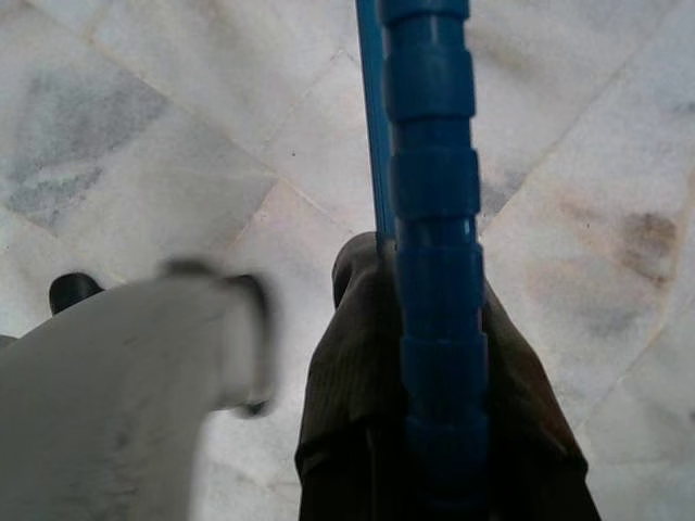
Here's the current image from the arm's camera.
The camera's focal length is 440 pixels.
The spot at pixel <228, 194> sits 24.3 in from the camera.
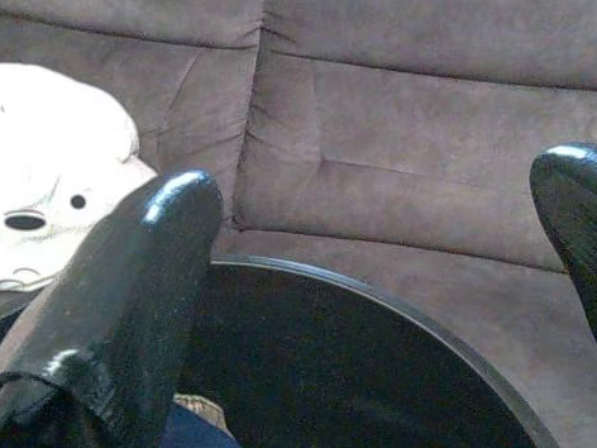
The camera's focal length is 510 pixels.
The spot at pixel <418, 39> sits 33.5 in from the camera.
